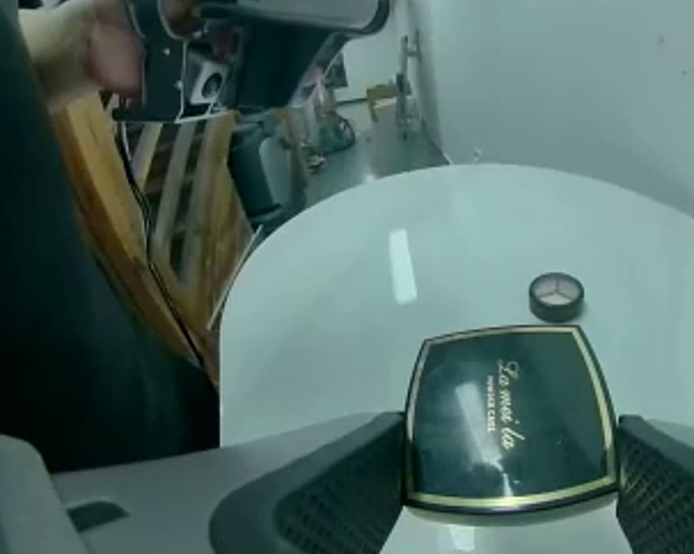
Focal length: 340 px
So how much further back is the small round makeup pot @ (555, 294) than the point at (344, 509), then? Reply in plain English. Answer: Estimated 17.5 cm.
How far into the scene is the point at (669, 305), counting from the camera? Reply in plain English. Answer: I'd say 20.8 cm.
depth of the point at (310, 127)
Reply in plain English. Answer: About 348.2 cm from the camera.
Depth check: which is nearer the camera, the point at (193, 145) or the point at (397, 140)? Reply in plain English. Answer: The point at (193, 145) is closest.
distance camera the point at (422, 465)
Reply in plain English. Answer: I'd estimate 9.0 cm.
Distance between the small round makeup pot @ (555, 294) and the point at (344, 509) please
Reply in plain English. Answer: It's about 24.8 cm.
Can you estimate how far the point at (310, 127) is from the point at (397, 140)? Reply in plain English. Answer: About 93.6 cm, straight-line.
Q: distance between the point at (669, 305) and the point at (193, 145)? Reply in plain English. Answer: Approximately 197.2 cm.
